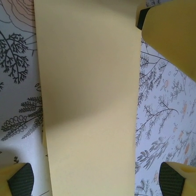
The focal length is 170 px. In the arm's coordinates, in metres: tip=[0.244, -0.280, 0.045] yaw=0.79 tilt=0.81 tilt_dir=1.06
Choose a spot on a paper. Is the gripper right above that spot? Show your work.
Paper: at (86, 98)
Where the gripper would land: (62, 150)
Offset right in the image ≈ 0.023 m
Offset up in the image ≈ 0.032 m
Image right, in the arm's axes = (cos(yaw), sin(yaw)) = (cos(0.79), sin(0.79)) = (0.704, 0.710)
Image up, in the arm's axes = (-sin(yaw), cos(yaw)) = (-0.710, 0.704)
Move = offset right × image right + offset up × image up = 0.023 × (0.704, 0.710) + 0.032 × (-0.710, 0.704) = (-0.007, 0.039) m
New position = tip + move = (0.244, -0.280) + (-0.007, 0.039) = (0.237, -0.241) m
Length of the move = √((-0.007)² + 0.039²) = 0.040 m
Lined up (within 0.02 m)? 0.040 ≥ 0.02, so no
